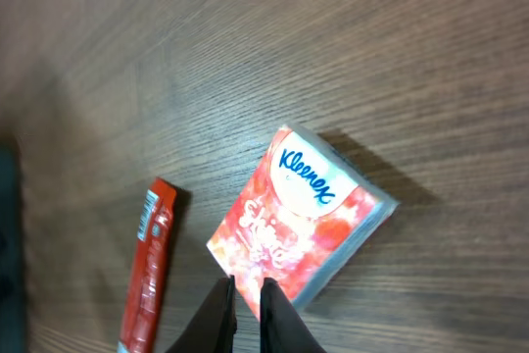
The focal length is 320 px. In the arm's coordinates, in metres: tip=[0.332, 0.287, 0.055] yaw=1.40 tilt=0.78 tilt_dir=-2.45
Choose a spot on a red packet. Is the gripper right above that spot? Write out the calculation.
Red packet: at (310, 209)
Spot straight below the gripper: (301, 269)
Gap right in the image ≈ 0.003 m
Gap up in the image ≈ 0.023 m
Image right, in the arm's axes = (cos(yaw), sin(yaw)) = (cos(1.40), sin(1.40)) = (0.170, 0.985)
Image up, in the arm's axes = (-sin(yaw), cos(yaw)) = (-0.985, 0.170)
Move = gap right × image right + gap up × image up = 0.003 × (0.170, 0.985) + 0.023 × (-0.985, 0.170) = (-0.022, 0.007) m
Goal = tip + move = (0.332, 0.287) + (-0.022, 0.007) = (0.310, 0.294) m
Distance to move = √((-0.022)² + 0.007²) = 0.023 m
Lined up (within 0.02 m)? 0.023 ≥ 0.02, so no
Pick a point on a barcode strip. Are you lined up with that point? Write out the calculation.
Barcode strip: at (150, 196)
Spot straight below the gripper: (301, 269)
Gap right in the image ≈ -0.129 m
Gap up in the image ≈ 0.025 m
Image right, in the arm's axes = (cos(yaw), sin(yaw)) = (cos(1.40), sin(1.40)) = (0.170, 0.985)
Image up, in the arm's axes = (-sin(yaw), cos(yaw)) = (-0.985, 0.170)
Move = gap right × image right + gap up × image up = -0.129 × (0.170, 0.985) + 0.025 × (-0.985, 0.170) = (-0.047, -0.123) m
Goal = tip + move = (0.332, 0.287) + (-0.047, -0.123) = (0.285, 0.164) m
Distance to move = √((-0.047)² + (-0.123)²) = 0.132 m
Lined up (within 0.02 m)? 0.132 ≥ 0.02, so no
